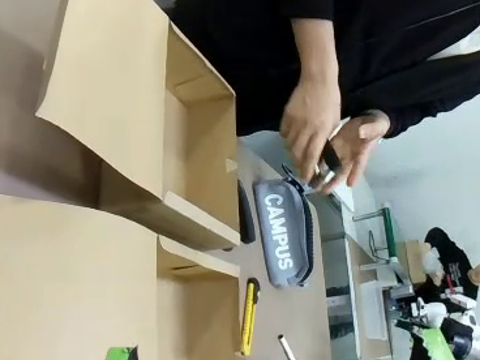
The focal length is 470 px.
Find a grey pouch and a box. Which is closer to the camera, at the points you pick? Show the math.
Grey pouch: pixel (286, 222), depth: about 95.2 cm
Box: pixel (129, 88), depth: about 42.1 cm
Depths: 42.1 < 95.2
Closer: box
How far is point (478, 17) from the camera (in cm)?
69.9
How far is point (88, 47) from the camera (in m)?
0.357
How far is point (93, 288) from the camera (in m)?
0.351
